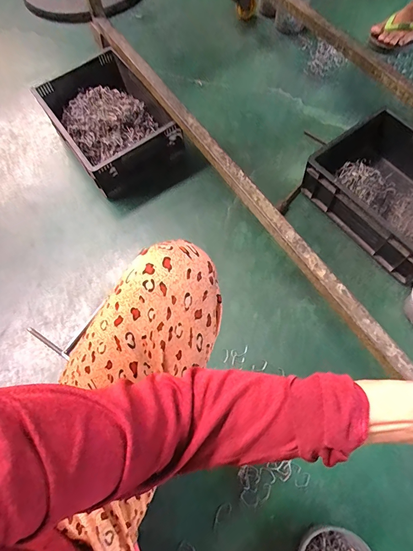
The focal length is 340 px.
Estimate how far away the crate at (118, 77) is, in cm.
90.1
